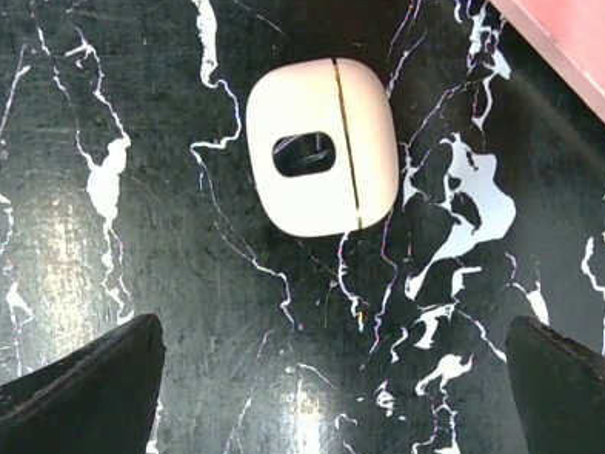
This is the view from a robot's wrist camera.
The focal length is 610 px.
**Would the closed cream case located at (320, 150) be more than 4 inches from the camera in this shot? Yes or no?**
yes

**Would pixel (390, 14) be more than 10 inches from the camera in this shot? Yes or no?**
no

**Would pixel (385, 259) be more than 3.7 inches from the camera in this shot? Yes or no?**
yes

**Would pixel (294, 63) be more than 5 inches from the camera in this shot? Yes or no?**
yes

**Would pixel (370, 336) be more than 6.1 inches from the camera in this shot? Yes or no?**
yes

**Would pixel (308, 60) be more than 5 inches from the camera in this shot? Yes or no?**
yes

